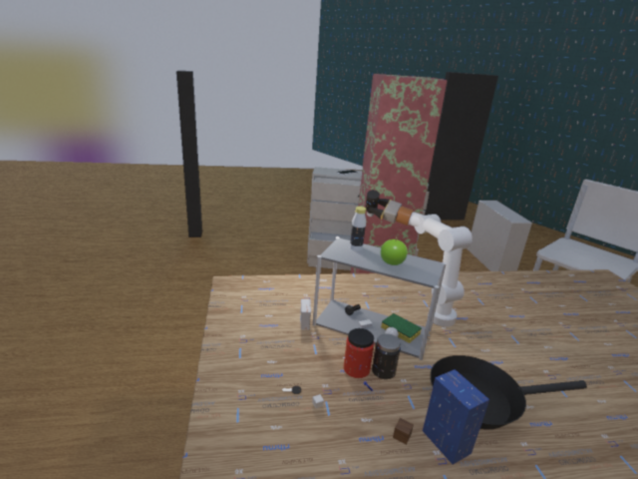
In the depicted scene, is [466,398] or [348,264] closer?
[466,398]

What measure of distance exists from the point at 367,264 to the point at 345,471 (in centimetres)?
53.7

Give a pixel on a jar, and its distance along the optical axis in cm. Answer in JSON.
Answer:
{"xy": [359, 352], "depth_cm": 106.6}

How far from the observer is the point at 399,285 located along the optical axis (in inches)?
62.17

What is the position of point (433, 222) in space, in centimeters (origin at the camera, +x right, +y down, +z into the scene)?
(42.8, -6.5, 150.8)

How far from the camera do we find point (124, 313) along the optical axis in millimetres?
2318

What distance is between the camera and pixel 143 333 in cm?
217.1

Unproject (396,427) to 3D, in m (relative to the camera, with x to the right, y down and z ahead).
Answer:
(0.179, 0.435, 0.930)

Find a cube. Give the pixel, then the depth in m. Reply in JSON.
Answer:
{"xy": [403, 430], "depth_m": 0.924}

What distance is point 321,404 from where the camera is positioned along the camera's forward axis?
100.8cm

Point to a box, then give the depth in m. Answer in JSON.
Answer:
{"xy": [305, 314], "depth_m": 1.264}

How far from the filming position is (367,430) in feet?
3.143

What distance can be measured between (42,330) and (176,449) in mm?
1132

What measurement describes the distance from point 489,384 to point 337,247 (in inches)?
22.96

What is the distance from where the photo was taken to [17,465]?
1.467 m

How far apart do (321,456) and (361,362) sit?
26.5cm

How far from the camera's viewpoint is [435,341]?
1.279 meters

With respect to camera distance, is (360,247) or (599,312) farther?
(599,312)

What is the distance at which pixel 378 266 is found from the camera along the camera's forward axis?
1176 mm

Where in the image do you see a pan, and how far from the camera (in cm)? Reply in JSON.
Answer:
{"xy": [496, 387], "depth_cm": 110.9}

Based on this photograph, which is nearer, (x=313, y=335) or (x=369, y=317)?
(x=313, y=335)
